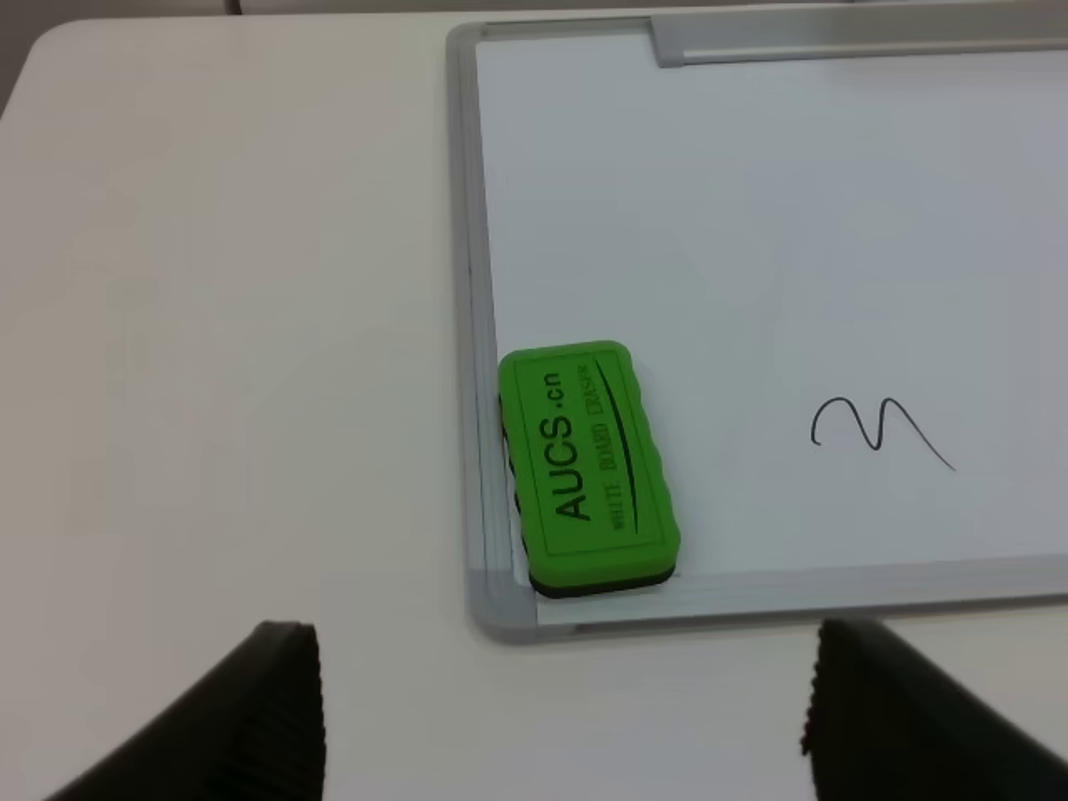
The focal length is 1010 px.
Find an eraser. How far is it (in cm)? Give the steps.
Position in the image: (583, 466)
Opposite edges: (515, 480), (658, 454)
Apparent span = √((658 - 515)² + (480 - 454)²) = 145 px
True span ≈ 5.8 cm
Depth = focal length · true span / apparent span = 1010 · 5.8 / 145 = 40.4 cm
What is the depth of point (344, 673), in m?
0.38
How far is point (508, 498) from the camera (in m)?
0.42
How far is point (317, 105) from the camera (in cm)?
56.6
